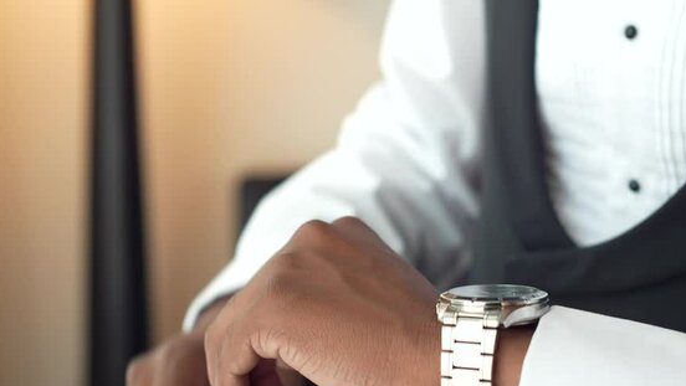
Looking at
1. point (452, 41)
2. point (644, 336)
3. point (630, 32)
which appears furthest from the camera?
point (452, 41)

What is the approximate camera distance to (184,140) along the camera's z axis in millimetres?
2199

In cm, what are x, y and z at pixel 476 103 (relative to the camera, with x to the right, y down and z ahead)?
(12, -8, 103)

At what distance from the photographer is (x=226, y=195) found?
2223 mm

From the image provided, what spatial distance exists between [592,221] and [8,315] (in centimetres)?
149

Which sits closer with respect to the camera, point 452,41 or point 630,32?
point 630,32

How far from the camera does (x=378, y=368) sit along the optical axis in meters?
0.64

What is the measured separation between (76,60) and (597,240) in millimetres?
1405

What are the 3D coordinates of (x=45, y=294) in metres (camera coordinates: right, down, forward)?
(-0.55, 0.19, 2.17)

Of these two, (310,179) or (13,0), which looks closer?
(310,179)

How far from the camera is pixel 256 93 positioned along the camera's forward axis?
2.16 meters

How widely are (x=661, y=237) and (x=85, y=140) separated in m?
1.51

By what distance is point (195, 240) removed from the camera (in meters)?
2.23

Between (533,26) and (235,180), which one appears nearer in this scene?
(533,26)

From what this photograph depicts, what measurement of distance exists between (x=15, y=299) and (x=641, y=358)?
68.0 inches

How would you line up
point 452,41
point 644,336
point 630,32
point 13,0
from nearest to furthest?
point 644,336
point 630,32
point 452,41
point 13,0

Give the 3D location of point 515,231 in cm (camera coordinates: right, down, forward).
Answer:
(14, 3, 92)

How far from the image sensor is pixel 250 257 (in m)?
0.96

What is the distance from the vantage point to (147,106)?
2.18m

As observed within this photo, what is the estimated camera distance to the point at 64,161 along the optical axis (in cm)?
213

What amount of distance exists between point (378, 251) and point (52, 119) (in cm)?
148

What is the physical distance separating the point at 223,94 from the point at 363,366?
1.58m

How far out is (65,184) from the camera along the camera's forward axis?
2139 millimetres
